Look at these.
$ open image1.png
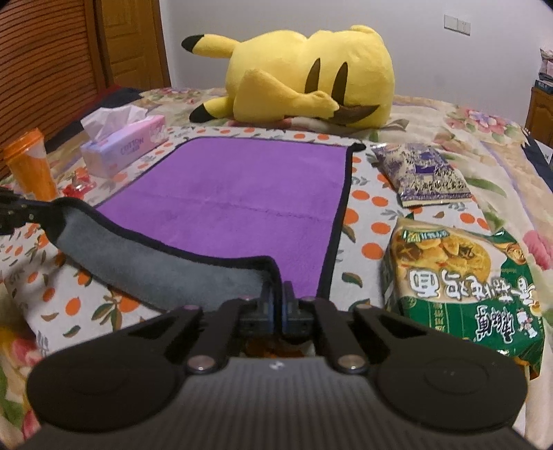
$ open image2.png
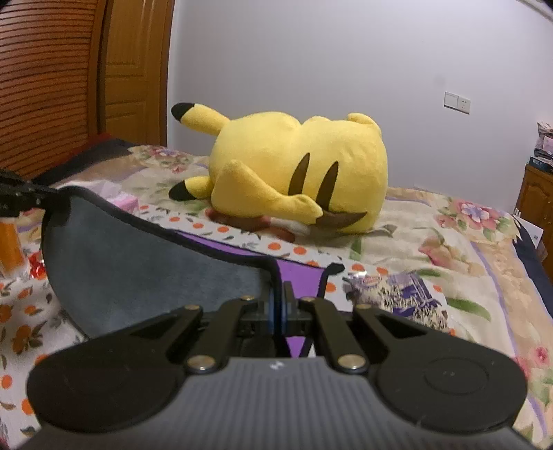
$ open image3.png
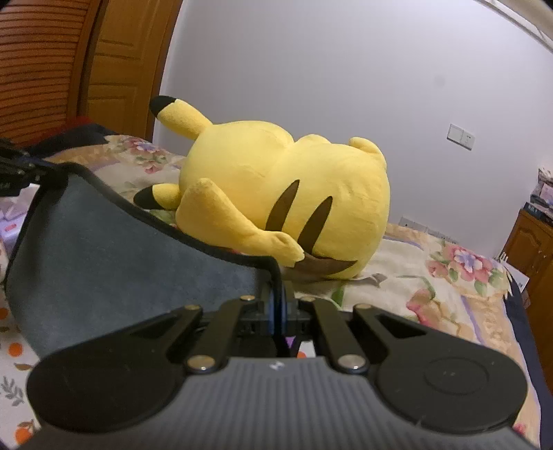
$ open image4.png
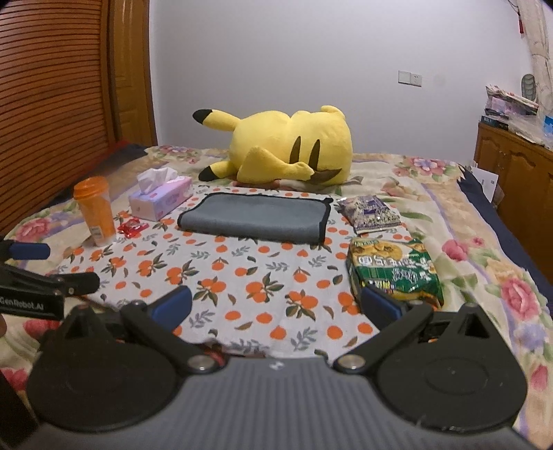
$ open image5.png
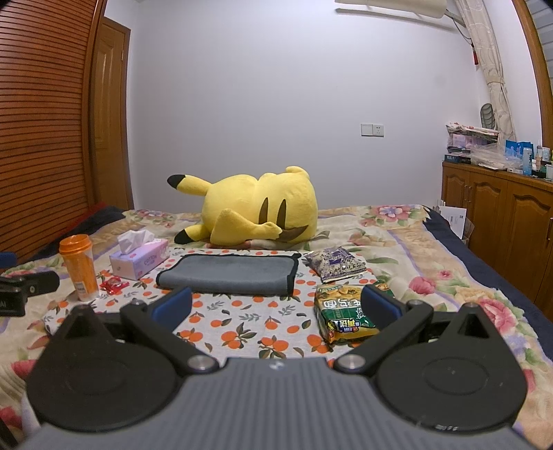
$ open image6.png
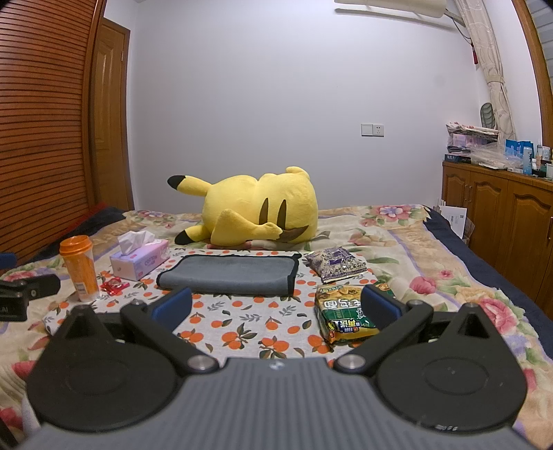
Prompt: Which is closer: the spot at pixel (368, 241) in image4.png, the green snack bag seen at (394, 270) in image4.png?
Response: The green snack bag seen at (394, 270) in image4.png.

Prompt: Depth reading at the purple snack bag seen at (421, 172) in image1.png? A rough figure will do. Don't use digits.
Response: Twenty-seven centimetres.

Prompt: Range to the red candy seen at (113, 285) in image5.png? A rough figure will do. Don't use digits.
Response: Forty-nine centimetres.

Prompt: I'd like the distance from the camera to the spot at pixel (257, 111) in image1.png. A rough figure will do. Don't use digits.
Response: Forty-seven centimetres.

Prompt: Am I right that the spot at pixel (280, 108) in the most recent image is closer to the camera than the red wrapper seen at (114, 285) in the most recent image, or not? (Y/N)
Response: N.

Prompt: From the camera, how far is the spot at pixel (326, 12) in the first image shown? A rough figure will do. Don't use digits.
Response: One hundred five centimetres.

